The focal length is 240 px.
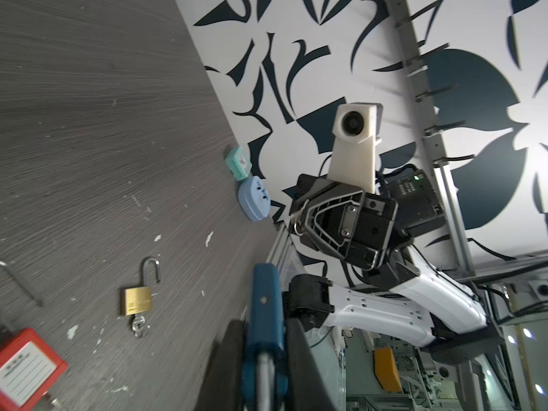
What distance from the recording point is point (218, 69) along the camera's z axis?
0.660m

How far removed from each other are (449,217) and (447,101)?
265 millimetres

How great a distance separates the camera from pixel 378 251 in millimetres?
232

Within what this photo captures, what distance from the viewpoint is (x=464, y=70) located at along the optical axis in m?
0.543

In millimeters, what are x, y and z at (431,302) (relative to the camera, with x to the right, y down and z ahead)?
(232, 134, 381)

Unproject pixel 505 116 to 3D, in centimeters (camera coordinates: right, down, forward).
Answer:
(50.7, -18.4, 55.8)

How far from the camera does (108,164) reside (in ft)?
0.986

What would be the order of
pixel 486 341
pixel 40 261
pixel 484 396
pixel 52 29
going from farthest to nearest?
pixel 484 396, pixel 486 341, pixel 52 29, pixel 40 261

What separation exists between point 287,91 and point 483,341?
61.0 cm

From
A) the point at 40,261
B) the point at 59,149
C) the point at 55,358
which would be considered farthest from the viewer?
the point at 59,149

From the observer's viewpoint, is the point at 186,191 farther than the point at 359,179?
Yes

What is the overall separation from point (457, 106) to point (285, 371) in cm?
69.7

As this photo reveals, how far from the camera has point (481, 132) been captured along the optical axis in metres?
0.579

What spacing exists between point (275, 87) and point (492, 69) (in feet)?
1.549

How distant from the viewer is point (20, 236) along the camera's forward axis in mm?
208

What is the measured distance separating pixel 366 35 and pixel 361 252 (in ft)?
1.774

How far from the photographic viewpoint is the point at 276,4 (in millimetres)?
576

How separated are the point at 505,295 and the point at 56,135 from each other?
0.957 m

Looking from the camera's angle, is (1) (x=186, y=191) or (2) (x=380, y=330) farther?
(2) (x=380, y=330)

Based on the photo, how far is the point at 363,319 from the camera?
1.479 ft

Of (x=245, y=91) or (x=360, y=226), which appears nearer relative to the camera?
(x=360, y=226)

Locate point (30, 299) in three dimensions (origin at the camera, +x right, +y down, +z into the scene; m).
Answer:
(-0.213, 0.076, 0.204)

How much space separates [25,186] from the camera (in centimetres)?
21.8
